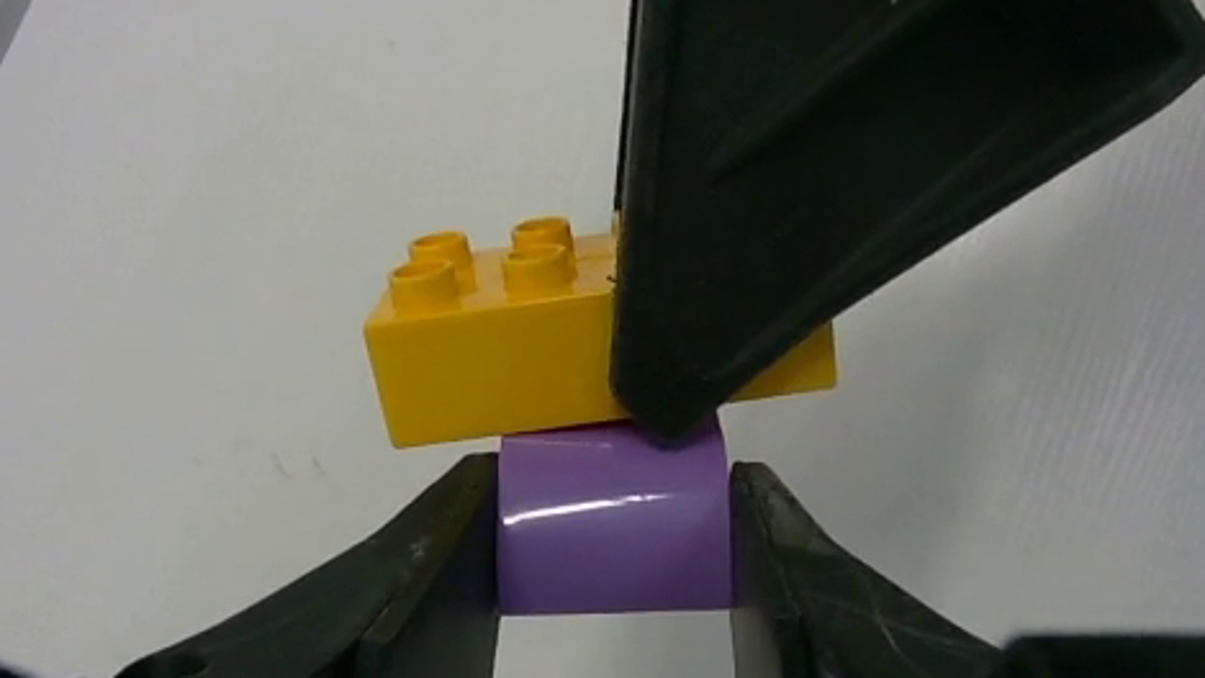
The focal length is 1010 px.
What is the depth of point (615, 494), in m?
0.135
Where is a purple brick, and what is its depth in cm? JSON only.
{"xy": [610, 514], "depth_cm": 13.4}
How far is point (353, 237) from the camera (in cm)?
40.5
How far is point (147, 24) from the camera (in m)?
0.441
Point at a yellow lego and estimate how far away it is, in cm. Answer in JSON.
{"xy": [489, 345], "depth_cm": 13.3}
